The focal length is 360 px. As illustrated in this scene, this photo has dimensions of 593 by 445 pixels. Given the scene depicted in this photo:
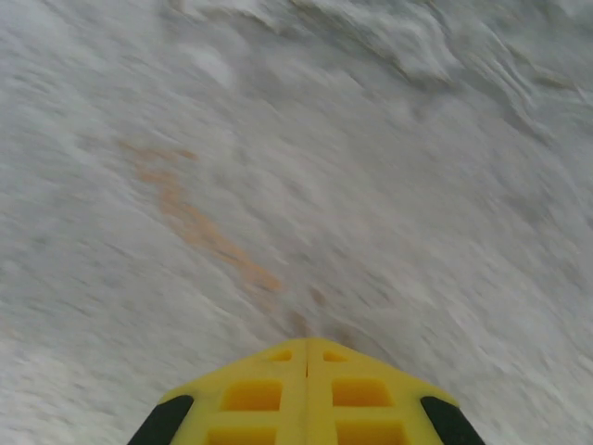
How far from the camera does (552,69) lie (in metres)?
0.11

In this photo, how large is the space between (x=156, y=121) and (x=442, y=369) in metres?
0.12

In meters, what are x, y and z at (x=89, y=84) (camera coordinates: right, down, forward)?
(-0.072, -0.047, 0.123)

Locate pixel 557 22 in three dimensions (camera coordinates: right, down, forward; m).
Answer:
(0.080, -0.062, 0.112)

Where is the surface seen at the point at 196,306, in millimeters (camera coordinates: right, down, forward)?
(-31, 25, 110)

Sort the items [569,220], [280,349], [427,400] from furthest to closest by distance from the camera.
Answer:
[569,220]
[280,349]
[427,400]

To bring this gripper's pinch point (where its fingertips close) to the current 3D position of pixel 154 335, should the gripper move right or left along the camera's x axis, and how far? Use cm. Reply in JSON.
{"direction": "left", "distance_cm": 4.6}

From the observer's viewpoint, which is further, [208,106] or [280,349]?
[208,106]

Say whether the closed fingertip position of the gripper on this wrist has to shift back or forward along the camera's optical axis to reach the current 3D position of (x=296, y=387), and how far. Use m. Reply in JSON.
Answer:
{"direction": "back", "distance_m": 0.026}

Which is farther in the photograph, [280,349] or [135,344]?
[135,344]

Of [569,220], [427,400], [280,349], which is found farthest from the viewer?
[569,220]

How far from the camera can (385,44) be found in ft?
0.38

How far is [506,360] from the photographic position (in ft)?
0.33

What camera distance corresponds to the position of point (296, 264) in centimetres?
10.9

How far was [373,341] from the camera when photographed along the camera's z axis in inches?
4.10

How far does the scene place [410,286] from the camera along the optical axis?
4.15 inches

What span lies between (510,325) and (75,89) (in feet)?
0.52

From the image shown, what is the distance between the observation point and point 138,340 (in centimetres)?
11.0

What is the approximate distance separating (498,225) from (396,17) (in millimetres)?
74

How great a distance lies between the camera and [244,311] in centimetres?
10.8

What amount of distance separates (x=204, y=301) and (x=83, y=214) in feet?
0.16

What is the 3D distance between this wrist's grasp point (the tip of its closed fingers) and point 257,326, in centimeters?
2.1

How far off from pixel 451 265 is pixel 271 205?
5.6 cm

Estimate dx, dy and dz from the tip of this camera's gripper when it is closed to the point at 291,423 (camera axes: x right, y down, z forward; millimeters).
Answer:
(-3, -4, -36)

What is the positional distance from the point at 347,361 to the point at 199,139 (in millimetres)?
81

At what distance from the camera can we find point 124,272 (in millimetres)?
113

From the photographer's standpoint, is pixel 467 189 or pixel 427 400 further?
pixel 467 189
